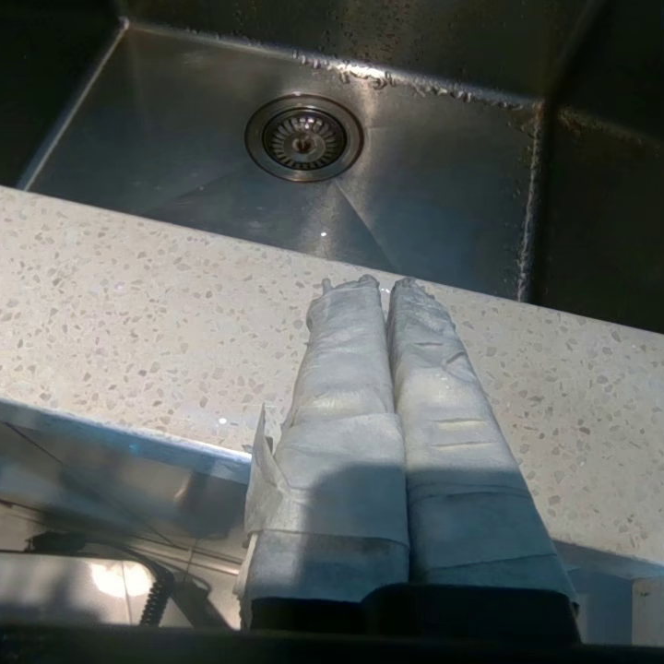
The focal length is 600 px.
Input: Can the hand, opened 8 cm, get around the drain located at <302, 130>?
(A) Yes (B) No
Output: (B)
